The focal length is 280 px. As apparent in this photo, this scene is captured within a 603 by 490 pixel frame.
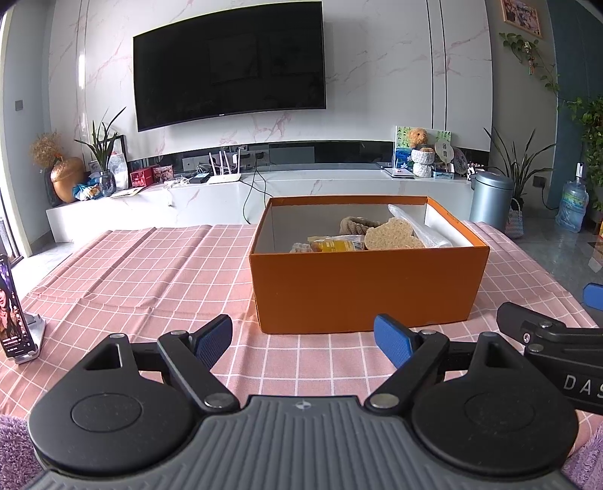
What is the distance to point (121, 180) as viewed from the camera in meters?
1.695

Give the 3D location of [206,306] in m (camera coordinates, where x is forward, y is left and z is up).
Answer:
(0.403, 0.145, -0.081)

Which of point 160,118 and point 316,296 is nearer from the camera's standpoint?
point 316,296

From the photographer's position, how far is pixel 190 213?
1.602 m

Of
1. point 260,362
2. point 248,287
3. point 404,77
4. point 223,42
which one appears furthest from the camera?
point 404,77

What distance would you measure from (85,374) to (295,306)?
0.275 m

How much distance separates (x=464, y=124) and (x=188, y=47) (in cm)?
182.7

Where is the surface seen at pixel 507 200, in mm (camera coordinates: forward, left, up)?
(1244, -1147, 291)

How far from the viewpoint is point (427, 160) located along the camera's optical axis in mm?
1487

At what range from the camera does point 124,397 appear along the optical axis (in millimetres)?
53

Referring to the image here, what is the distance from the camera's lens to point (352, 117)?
1553mm

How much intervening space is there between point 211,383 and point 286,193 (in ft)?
4.980

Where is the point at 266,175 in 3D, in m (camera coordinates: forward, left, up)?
(1.599, 0.212, 0.452)

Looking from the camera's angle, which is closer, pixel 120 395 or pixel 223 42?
pixel 120 395

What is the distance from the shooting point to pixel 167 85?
136.6cm

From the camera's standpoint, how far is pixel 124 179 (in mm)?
1695

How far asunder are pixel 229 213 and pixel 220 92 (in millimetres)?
743

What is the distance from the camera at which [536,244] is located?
1.358 meters

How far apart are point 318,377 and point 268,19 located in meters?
1.726

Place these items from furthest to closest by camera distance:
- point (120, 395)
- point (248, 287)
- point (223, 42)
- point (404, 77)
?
point (404, 77), point (223, 42), point (248, 287), point (120, 395)

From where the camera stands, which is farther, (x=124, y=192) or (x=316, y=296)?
(x=124, y=192)

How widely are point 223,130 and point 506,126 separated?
78.26 inches

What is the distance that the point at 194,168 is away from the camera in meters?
1.716
